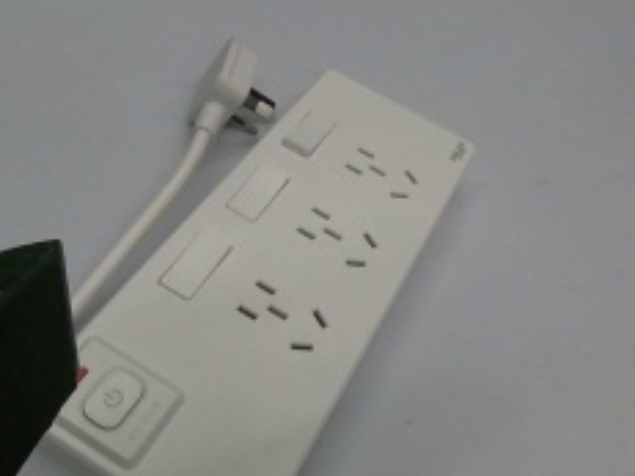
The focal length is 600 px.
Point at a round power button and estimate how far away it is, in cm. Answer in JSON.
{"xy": [111, 403], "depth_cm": 18.6}
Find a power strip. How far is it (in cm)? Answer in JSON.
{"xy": [290, 312], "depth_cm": 22.0}
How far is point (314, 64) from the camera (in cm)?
33.9
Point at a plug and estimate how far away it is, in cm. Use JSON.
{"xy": [232, 89], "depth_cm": 27.0}
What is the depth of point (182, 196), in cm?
27.0
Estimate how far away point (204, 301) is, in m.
0.215
